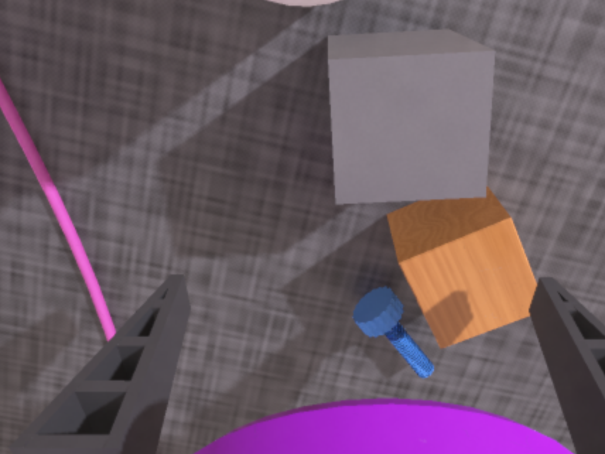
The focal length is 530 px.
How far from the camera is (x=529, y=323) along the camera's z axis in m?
0.222

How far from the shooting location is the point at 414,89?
128 mm

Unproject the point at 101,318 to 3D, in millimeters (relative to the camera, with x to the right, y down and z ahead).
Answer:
(-83, 37, 225)

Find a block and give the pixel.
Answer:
(409,115)

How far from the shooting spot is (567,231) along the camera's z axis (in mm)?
202

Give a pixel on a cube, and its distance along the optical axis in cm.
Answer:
[462, 265], 16.8 cm

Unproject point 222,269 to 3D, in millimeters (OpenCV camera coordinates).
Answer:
(-32, 17, 217)

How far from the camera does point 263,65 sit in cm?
17.9

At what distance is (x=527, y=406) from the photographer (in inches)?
9.54

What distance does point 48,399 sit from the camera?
0.825 ft

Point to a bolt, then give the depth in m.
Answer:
(383, 318), 0.202 m

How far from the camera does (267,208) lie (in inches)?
8.02

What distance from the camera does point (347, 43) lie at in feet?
0.500
